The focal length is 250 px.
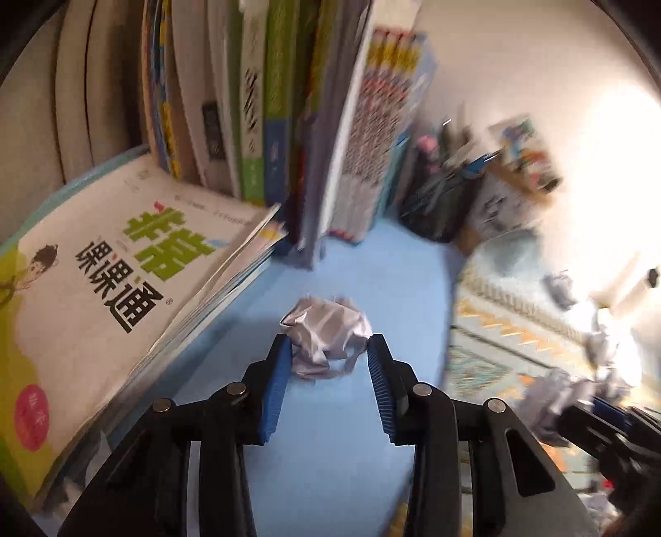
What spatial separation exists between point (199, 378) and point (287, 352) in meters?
0.079

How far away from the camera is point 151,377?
0.359 feet

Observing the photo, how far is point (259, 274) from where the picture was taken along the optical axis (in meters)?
0.206

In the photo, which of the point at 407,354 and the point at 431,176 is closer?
the point at 407,354

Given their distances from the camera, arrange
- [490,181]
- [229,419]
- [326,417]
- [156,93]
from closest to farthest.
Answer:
[229,419]
[326,417]
[156,93]
[490,181]

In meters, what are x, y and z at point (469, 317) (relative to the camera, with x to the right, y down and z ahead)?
(0.133, 0.040, 0.208)

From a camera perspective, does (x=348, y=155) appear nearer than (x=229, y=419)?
No

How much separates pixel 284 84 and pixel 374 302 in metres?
0.178

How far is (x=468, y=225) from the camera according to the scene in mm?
272

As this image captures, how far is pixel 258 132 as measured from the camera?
15.3 centimetres

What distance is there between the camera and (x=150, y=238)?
142mm

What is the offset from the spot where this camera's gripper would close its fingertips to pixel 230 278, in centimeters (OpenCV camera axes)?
(-5.9, -3.2, 1.6)

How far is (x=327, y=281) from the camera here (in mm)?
217

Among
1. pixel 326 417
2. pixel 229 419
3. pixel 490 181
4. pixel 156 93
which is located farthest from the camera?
pixel 490 181

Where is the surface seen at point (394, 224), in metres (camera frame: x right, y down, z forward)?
(0.084, -0.064, 0.308)

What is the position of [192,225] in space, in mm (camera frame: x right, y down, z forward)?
(-96, -35, 159)

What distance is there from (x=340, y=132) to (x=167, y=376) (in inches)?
7.39

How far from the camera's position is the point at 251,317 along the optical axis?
17.7 cm

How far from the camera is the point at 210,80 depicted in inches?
5.32

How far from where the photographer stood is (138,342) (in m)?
0.094

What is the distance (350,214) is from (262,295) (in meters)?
0.113

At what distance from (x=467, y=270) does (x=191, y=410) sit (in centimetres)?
26.5

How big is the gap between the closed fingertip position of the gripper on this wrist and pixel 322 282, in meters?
0.088

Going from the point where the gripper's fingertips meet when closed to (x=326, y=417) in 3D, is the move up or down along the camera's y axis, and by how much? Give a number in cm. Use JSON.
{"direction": "down", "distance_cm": 5.0}

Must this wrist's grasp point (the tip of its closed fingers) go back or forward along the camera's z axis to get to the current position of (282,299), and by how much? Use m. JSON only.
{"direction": "forward", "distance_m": 0.063}

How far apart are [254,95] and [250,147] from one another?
1.60 inches
